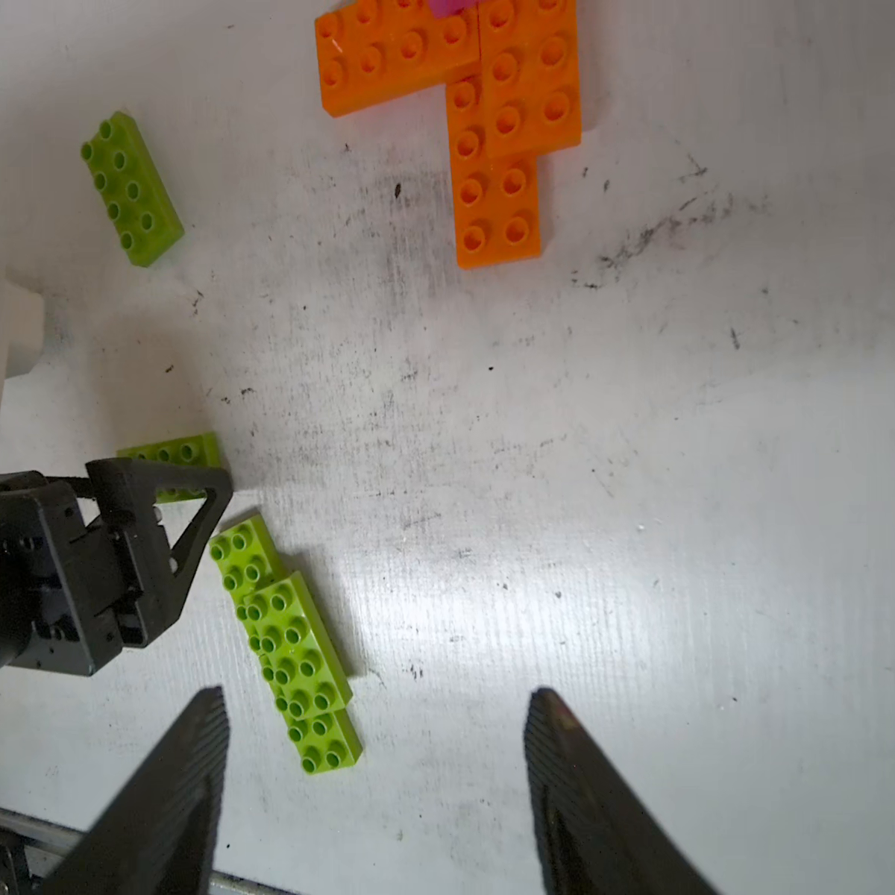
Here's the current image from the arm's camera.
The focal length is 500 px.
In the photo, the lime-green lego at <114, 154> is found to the left of the gripper.
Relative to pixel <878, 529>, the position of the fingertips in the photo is lower.
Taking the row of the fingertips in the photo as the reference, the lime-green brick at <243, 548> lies above it.
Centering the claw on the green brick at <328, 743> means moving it 26 millimetres to the left and 155 millimetres down.
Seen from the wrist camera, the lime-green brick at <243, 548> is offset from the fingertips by 69 millimetres to the left.
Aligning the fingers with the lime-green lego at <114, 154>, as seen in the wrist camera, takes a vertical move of 94 millimetres up.
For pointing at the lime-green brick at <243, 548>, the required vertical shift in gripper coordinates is down.
